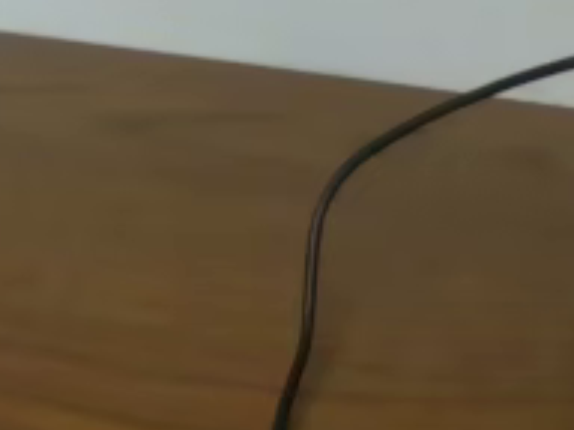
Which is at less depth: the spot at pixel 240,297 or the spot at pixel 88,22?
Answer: Between the spot at pixel 240,297 and the spot at pixel 88,22, the one more in the foreground is the spot at pixel 240,297.
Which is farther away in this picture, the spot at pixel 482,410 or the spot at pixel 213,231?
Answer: Of the spot at pixel 482,410 and the spot at pixel 213,231, the more distant from the viewpoint is the spot at pixel 213,231.
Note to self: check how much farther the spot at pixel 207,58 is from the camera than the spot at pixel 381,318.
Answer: The range offset of the spot at pixel 207,58 beyond the spot at pixel 381,318 is 220 millimeters.
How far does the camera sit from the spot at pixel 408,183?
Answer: The spot at pixel 408,183 is at a depth of 512 millimeters.
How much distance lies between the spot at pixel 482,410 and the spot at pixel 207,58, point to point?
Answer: The spot at pixel 207,58 lies at a distance from the spot at pixel 482,410 of about 340 millimeters.
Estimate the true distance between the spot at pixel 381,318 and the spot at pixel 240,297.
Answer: Measured point to point, the spot at pixel 381,318 and the spot at pixel 240,297 are 60 millimeters apart.
